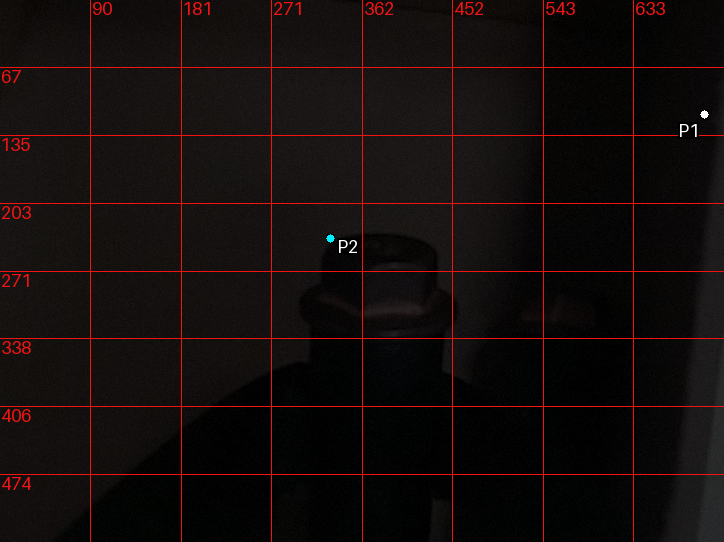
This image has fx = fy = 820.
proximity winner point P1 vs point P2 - Point P1.
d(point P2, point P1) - 8.0 cm.
